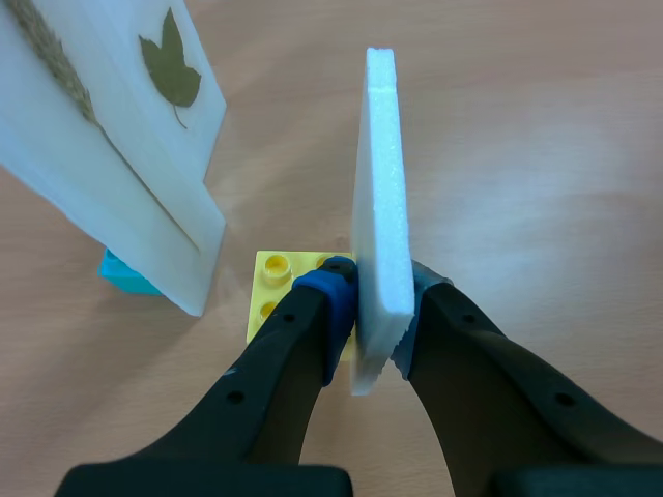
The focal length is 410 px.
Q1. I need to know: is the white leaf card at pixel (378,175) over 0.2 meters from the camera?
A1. no

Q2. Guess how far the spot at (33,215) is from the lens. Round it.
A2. 0.19 meters

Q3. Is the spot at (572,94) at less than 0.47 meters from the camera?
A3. yes

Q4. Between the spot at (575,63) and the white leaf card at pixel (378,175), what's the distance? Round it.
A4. 0.17 meters

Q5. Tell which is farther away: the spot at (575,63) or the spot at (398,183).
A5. the spot at (575,63)

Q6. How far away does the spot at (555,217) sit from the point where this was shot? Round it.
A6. 0.17 meters

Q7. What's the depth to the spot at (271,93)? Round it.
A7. 0.22 meters

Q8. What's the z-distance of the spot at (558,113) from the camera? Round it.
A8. 0.20 meters

